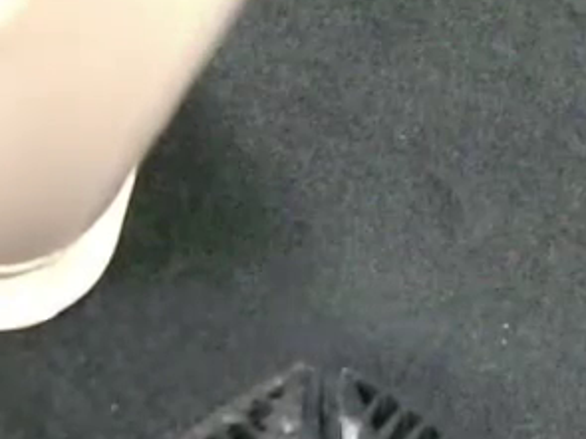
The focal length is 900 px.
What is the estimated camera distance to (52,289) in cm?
13.1

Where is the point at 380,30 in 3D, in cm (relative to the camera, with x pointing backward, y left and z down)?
(-15.9, -1.5, -3.3)

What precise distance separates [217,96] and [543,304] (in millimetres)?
67

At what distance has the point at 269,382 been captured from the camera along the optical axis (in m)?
0.14

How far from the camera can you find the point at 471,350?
150mm

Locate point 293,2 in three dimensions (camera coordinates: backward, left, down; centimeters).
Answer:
(-15.5, 0.0, -3.7)

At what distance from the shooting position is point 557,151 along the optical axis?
16.4cm

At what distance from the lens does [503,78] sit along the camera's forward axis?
0.538 ft

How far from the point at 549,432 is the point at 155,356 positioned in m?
0.07

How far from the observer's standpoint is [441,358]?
0.15 metres

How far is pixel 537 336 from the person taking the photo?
154mm

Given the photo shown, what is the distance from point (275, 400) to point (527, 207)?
0.06 m

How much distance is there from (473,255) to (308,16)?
0.163 feet

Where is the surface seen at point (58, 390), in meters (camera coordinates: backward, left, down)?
(-0.130, 0.033, 0.024)

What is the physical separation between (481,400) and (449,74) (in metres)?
0.06

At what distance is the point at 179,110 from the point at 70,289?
0.03 meters

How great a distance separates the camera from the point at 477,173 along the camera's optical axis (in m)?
0.16

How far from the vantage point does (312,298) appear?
144 mm
